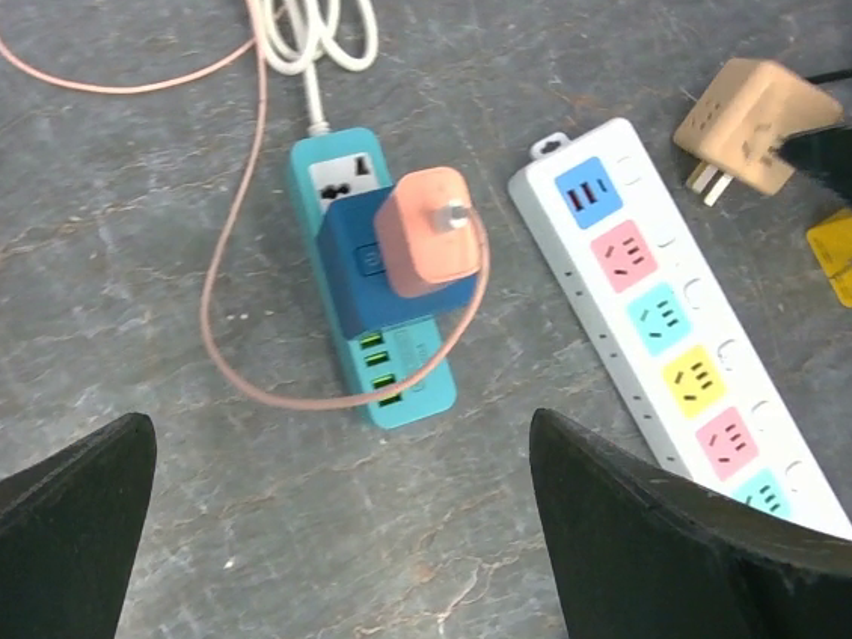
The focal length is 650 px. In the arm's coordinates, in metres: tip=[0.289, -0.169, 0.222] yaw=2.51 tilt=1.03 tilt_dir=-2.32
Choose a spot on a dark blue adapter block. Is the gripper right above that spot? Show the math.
Dark blue adapter block: pixel (371, 308)
Where the gripper would land: (266, 432)
Gap right in the image: about 0.037 m
Gap up in the image: about 0.052 m
Image right, in the arm's axes = (cos(yaw), sin(yaw)) = (cos(2.51), sin(2.51)) = (-0.807, 0.590)
Image up, in the arm's axes = (-sin(yaw), cos(yaw)) = (-0.590, -0.807)
Move = gap right * image right + gap up * image up = 0.037 * (-0.807, 0.590) + 0.052 * (-0.590, -0.807) = (-0.061, -0.020) m
Target = tip + move = (0.289, -0.169) + (-0.061, -0.020) = (0.228, -0.189) m
Distance to move = sqrt((-0.061)^2 + (-0.020)^2) = 0.064 m
Lined up (within 0.02 m)? 0.064 >= 0.02, so no
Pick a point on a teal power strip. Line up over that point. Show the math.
Teal power strip: pixel (335, 160)
Where the gripper would land: (266, 432)
Gap right in the image: about 0.032 m
Gap up in the image: about 0.141 m
Image right, in the arm's axes = (cos(yaw), sin(yaw)) = (cos(2.51), sin(2.51)) = (-0.807, 0.590)
Image up, in the arm's axes = (-sin(yaw), cos(yaw)) = (-0.590, -0.807)
Move = gap right * image right + gap up * image up = 0.032 * (-0.807, 0.590) + 0.141 * (-0.590, -0.807) = (-0.109, -0.095) m
Target = tip + move = (0.289, -0.169) + (-0.109, -0.095) = (0.180, -0.264) m
Distance to move = sqrt((-0.109)^2 + (-0.095)^2) = 0.145 m
Lined up already (within 0.02 m)? 0.145 >= 0.02, so no
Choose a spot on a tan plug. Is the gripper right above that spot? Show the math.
Tan plug: pixel (762, 104)
Where the gripper would land: (266, 432)
Gap right in the image: about 0.272 m
Gap up in the image: about 0.182 m
Image right, in the arm's axes = (cos(yaw), sin(yaw)) = (cos(2.51), sin(2.51)) = (-0.807, 0.590)
Image up, in the arm's axes = (-sin(yaw), cos(yaw)) = (-0.590, -0.807)
Move = gap right * image right + gap up * image up = 0.272 * (-0.807, 0.590) + 0.182 * (-0.590, -0.807) = (-0.327, 0.014) m
Target = tip + move = (0.289, -0.169) + (-0.327, 0.014) = (-0.038, -0.155) m
Distance to move = sqrt((-0.327)^2 + 0.014^2) = 0.327 m
Lined up (within 0.02 m)? 0.327 >= 0.02, so no
